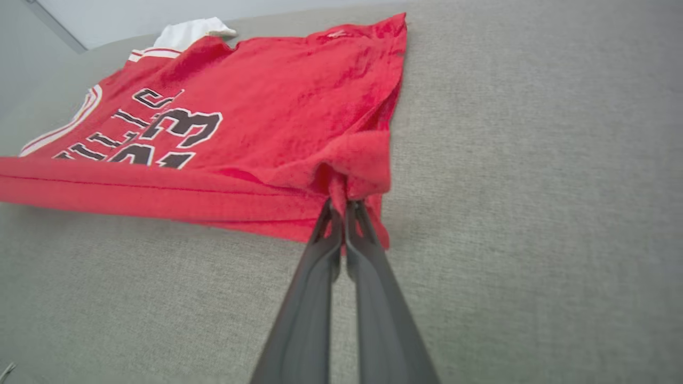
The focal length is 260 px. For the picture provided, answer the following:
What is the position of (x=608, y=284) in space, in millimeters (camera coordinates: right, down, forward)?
(147, 53, 135)

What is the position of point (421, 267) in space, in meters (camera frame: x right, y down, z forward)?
(0.050, 0.048, 0.157)

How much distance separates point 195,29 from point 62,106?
0.23 meters

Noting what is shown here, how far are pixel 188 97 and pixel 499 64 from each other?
0.31 m

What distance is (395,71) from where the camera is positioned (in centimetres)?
23.6

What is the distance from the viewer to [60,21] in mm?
749

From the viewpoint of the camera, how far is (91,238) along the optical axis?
0.23 meters

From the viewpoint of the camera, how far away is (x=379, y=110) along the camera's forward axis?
21.5 centimetres

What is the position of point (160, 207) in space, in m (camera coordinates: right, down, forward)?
(-0.107, 0.012, 0.153)

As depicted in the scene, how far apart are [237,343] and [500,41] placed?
33.8 centimetres

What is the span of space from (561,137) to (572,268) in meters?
0.09

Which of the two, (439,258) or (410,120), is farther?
(410,120)

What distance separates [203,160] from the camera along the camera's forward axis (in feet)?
0.71

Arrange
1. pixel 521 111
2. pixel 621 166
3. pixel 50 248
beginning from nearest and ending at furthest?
pixel 621 166
pixel 521 111
pixel 50 248

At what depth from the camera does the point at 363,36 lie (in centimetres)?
26.8

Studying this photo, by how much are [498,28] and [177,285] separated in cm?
37.3

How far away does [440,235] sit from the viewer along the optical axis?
163mm

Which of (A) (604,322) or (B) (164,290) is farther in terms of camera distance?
(B) (164,290)

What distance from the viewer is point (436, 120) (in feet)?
0.68

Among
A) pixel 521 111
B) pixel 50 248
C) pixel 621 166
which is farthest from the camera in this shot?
pixel 50 248

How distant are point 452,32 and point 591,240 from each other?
231 millimetres

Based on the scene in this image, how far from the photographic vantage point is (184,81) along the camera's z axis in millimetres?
307

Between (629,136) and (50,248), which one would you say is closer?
(629,136)
